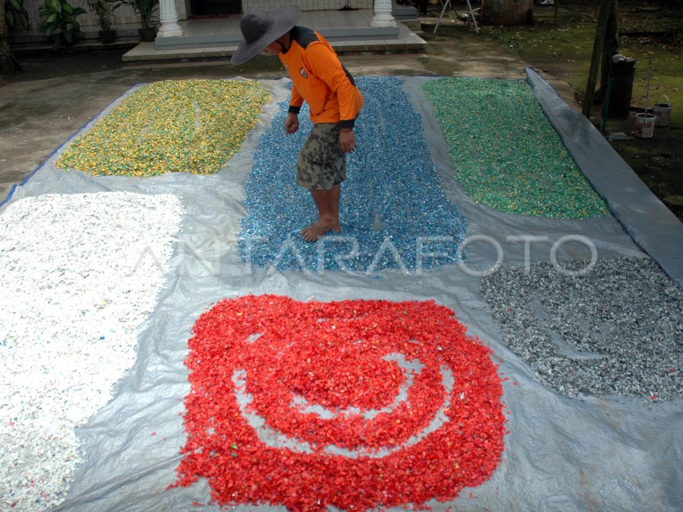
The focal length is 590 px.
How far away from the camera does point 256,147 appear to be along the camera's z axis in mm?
5077

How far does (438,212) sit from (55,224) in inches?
98.2

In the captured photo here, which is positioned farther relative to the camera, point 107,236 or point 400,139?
point 400,139

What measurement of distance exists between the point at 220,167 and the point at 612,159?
3040mm

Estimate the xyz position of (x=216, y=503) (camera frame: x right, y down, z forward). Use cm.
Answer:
(-43, 86, 207)

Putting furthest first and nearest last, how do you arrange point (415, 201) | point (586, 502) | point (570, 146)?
point (570, 146) > point (415, 201) > point (586, 502)

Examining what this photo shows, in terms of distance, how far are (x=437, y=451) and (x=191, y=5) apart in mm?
10137

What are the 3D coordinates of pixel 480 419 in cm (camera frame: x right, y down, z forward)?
(56, 66, 237)

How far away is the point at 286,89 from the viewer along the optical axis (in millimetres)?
6617

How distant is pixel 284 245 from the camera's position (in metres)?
3.63

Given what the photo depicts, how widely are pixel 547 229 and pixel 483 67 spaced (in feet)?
15.7

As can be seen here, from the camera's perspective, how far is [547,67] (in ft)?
26.6

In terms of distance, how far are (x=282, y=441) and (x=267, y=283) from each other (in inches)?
45.9

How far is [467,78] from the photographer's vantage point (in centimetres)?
683

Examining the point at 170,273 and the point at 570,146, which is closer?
the point at 170,273

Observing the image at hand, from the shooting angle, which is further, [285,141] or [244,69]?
[244,69]

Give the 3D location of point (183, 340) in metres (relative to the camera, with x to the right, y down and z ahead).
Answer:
(-0.76, 0.41, 2.89)

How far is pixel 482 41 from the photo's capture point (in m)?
9.71

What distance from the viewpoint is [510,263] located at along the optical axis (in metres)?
3.47

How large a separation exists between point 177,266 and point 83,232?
2.50 ft

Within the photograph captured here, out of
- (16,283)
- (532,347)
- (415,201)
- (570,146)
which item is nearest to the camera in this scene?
(532,347)

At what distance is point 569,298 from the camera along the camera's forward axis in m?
3.13

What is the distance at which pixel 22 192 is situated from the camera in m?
4.36
